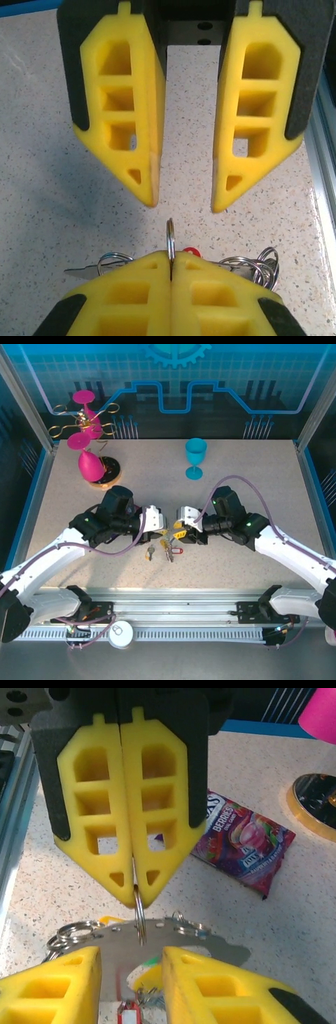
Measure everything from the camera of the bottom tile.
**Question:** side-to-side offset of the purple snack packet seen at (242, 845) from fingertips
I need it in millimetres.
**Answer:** About 150 mm to the right.

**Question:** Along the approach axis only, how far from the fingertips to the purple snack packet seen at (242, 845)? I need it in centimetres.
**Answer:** 26.6 cm more.

